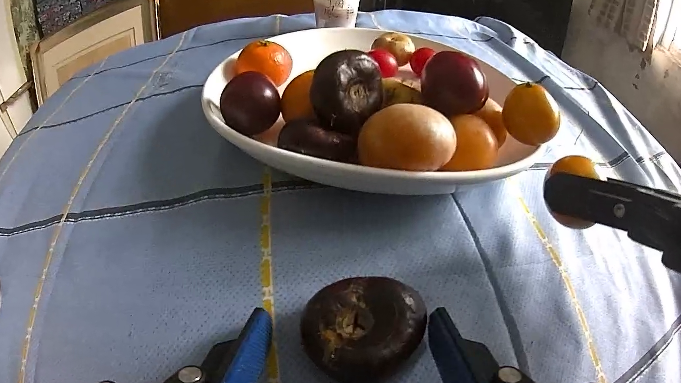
Suppose the white bowl located at (x=307, y=46) doesn't move. Would the dark purple-brown fruit located at (x=360, y=327) have to travel farther from the camera or closer to the camera to reach it?
[a] farther
[b] closer
a
With the gripper camera view in mind, would the dark purple-brown fruit located at (x=360, y=327) be narrower than 2cm?
[a] Yes
[b] No
b
Toward the dark purple-brown fruit located at (x=360, y=327), does the white bowl located at (x=307, y=46) need to move up or down in the image?
[a] down
[b] up
a
